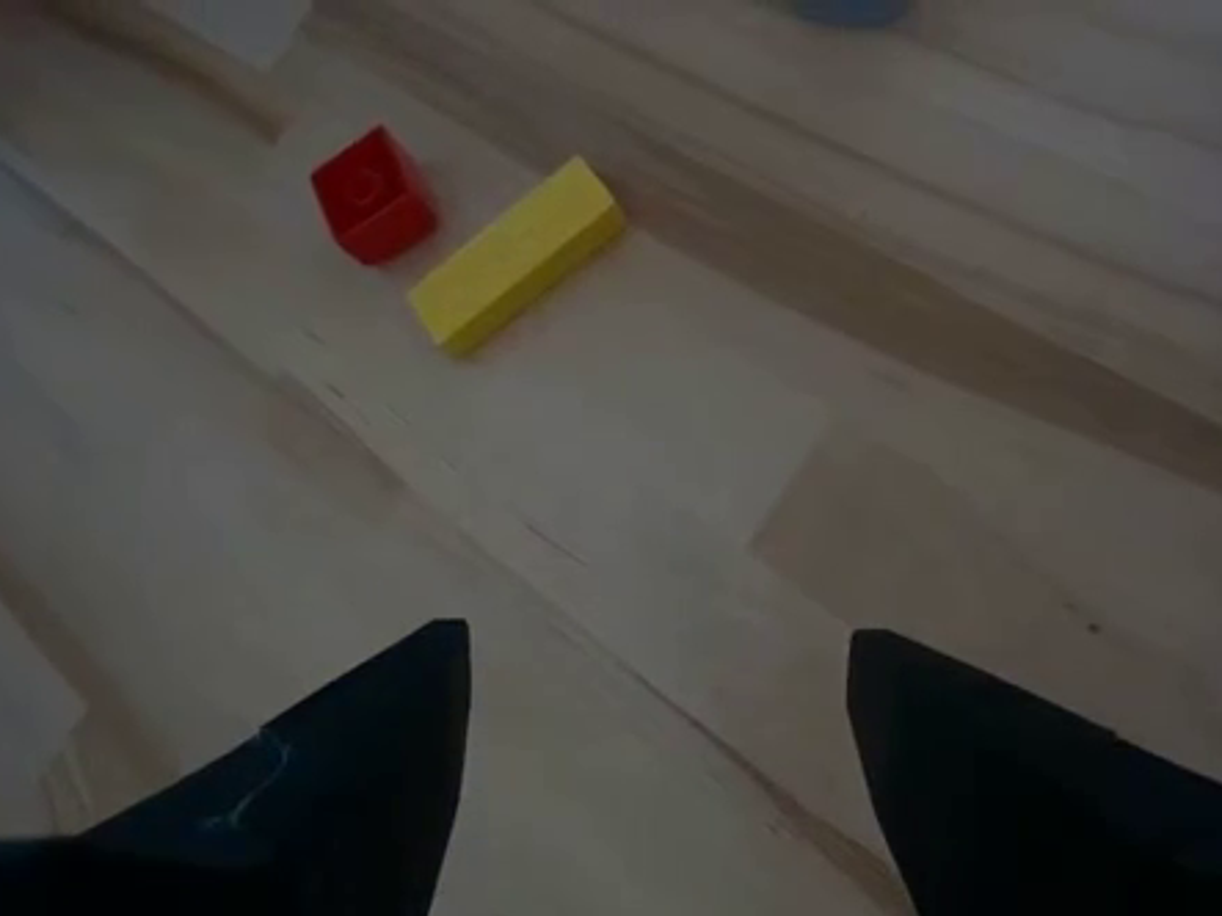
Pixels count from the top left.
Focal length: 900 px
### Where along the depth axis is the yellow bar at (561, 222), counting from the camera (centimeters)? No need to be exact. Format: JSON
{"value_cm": 28}

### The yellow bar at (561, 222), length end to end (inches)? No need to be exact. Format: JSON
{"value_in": 3}

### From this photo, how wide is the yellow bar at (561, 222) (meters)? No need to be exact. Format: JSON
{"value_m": 0.03}

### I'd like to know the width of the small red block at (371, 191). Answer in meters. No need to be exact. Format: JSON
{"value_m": 0.04}

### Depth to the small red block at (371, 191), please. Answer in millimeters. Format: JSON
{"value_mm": 302}

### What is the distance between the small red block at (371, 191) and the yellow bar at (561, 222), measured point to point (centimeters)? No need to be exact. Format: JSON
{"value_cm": 7}

